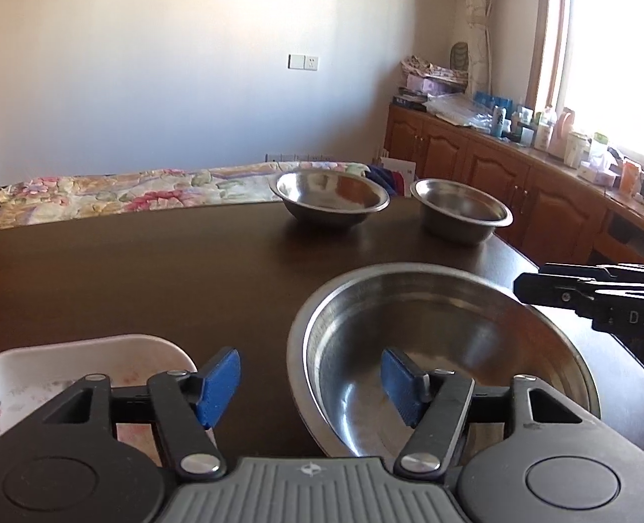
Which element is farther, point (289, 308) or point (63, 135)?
point (63, 135)

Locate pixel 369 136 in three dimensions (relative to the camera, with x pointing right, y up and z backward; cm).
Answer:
(30.7, 79.7, -226.4)

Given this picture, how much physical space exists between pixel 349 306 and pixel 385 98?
2243 mm

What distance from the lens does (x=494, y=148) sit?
1.457 m

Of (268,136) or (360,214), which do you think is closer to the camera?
(360,214)

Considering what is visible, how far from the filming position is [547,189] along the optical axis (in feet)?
3.987

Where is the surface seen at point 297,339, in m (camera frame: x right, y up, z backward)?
(-0.011, -0.036, -0.169)

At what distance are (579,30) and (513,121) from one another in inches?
27.14

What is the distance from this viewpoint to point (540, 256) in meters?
1.275

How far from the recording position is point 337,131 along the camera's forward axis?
217.8 cm

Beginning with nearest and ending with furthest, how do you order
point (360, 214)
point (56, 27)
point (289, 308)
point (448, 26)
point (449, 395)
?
point (449, 395) → point (289, 308) → point (360, 214) → point (56, 27) → point (448, 26)

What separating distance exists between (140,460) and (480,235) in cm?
41.1

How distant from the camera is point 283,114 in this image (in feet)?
6.632

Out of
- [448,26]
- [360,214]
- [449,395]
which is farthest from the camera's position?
[448,26]

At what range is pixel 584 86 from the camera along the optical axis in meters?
1.383

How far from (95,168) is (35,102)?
1.838 ft

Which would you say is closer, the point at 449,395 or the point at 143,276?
the point at 449,395

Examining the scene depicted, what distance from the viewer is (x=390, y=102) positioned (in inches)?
86.02

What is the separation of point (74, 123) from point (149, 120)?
44.4 cm

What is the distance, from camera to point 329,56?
6.303ft

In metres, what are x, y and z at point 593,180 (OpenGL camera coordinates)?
(0.999, 0.304, -1.078)

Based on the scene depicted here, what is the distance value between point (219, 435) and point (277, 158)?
2.100 m

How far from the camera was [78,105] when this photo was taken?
156.5 cm
